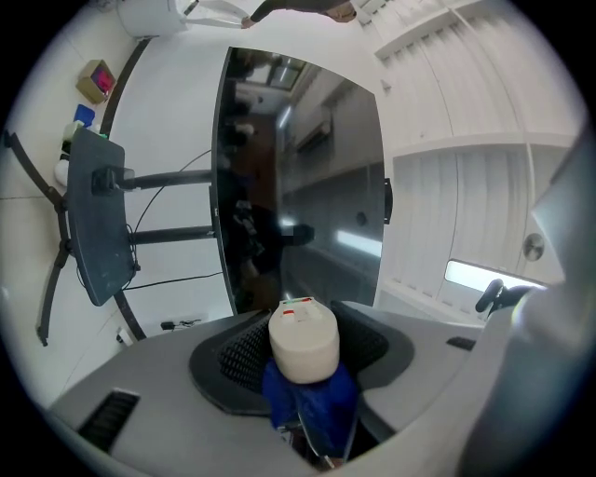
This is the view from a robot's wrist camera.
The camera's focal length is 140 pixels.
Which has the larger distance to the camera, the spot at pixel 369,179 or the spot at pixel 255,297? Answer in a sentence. The spot at pixel 369,179 is farther.
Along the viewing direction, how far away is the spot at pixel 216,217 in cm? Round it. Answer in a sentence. Its depth is about 35 centimetres.
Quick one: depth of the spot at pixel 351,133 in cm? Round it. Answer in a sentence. The depth is 47 centimetres.
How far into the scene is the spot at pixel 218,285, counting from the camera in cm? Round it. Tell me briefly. Around 84 centimetres.
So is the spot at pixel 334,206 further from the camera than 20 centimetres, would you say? Yep
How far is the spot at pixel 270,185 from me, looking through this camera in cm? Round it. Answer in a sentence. It's 39 centimetres away.
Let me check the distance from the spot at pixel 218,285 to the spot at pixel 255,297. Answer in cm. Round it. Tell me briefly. Approximately 58 centimetres.
